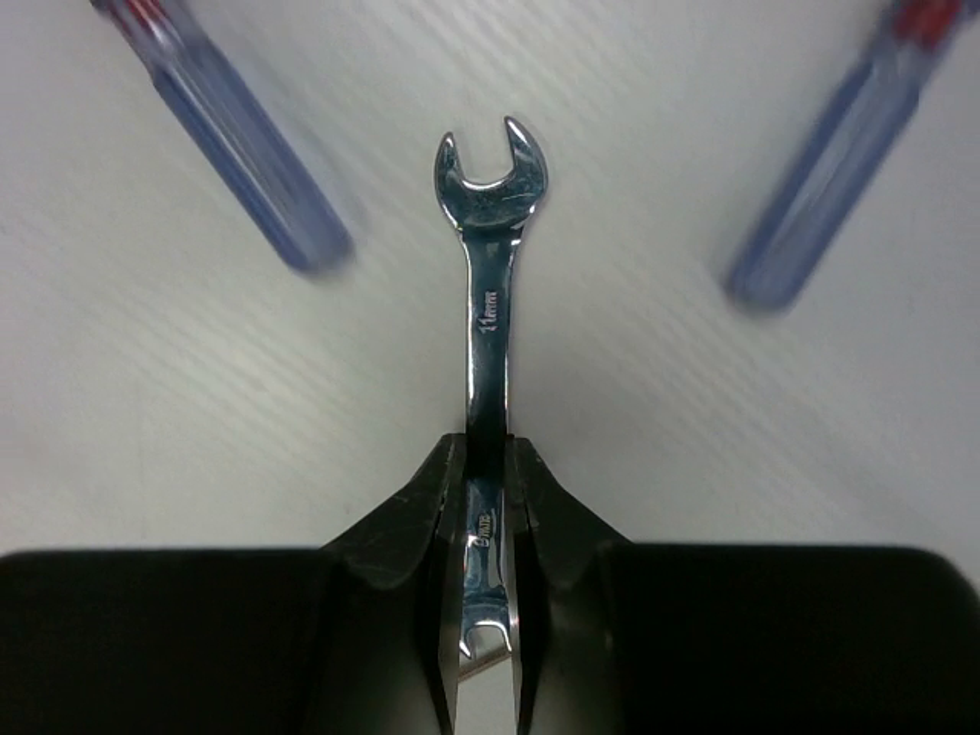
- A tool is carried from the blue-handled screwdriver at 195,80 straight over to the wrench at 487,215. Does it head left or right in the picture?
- right
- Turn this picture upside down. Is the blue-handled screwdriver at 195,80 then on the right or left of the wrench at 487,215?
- right
